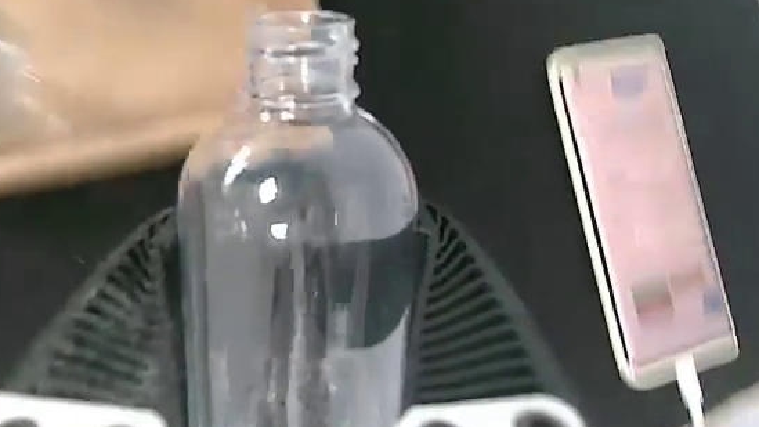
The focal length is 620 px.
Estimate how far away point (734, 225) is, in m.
0.34
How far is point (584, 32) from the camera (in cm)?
33.2
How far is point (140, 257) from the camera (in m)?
0.11
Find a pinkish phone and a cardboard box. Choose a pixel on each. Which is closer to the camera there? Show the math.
Pinkish phone: pixel (636, 206), depth ≈ 32.9 cm
Cardboard box: pixel (98, 80), depth ≈ 26.4 cm
Depths: 26.4 < 32.9
Answer: cardboard box
